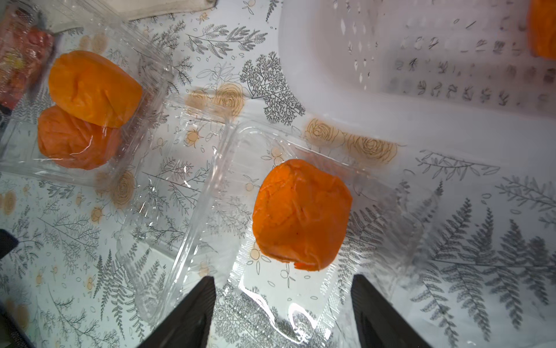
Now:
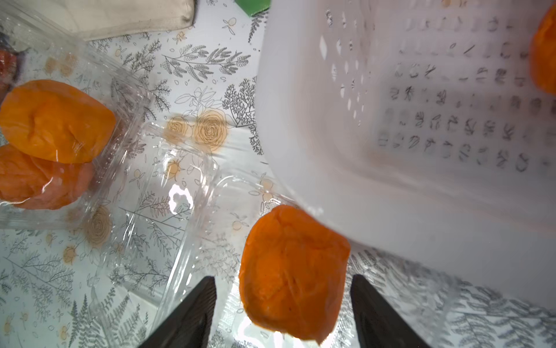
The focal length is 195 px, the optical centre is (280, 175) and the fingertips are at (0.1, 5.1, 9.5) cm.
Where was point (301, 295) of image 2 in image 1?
[307, 220]
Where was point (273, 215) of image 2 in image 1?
[284, 163]
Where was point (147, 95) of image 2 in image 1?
[172, 70]
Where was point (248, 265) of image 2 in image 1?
[261, 204]
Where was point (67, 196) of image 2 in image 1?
[99, 157]
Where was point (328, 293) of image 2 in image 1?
[331, 225]
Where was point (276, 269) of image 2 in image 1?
[286, 202]
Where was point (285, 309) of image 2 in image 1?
[293, 233]
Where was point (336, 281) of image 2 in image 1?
[339, 217]
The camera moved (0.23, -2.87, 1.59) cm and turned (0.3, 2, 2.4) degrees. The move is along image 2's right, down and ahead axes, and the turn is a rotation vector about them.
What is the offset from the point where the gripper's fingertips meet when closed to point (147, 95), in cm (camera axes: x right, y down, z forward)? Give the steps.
In image 1: (172, 70)
Lens distortion: small, but non-square pixels can throw off triangulation
Depth by eye ≈ 22.1 cm
Right of the camera ≈ -15.1 cm
Down from the camera ≈ -8.5 cm
From the fingertips = (right, down, depth) - fingertips = (-15.1, -8.5, 22.1) - (0.1, 5.1, 9.5) = (-15.2, -13.6, 12.6) cm
Between the fingers? no
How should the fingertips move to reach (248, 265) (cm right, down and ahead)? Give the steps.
In image 1: (261, 204)
Lens distortion: small
Without the rotation = (261, 204) rotated by (-0.3, -2, -2.4) degrees = (255, 206)
Shift in y = 206 - 265 = -59 px
Pixels from centre = 206 - 175 = 31 px
Depth = (focal length × move down - pixels from centre × move ahead) / shift = (195 × (-2.87) - 31 × 1.59) / (-59) = (-559.65 - 49.29) / (-59) = -608.94 / (-59) = 10.3 cm
Right of the camera ≈ -1.7 cm
Down from the camera ≈ 4.5 cm
From the fingertips = (right, down, depth) - fingertips = (-1.7, 4.5, 10.3) - (0.1, 5.1, 9.5) = (-1.8, -0.6, 0.8) cm
Between the fingers? maybe
